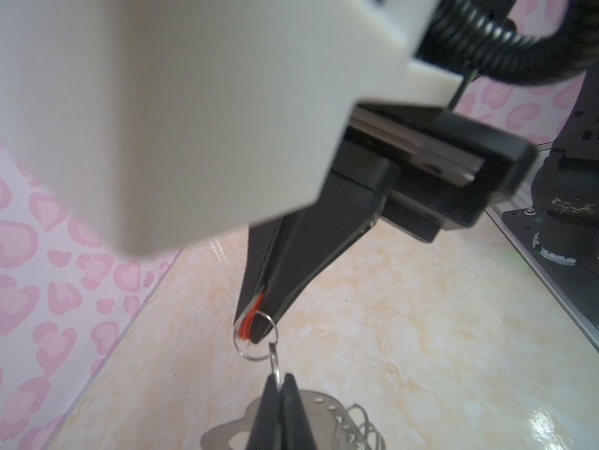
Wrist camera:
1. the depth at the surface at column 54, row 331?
398 millimetres
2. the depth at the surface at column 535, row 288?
357 millimetres
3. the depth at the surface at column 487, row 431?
264 millimetres
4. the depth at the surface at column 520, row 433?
259 millimetres
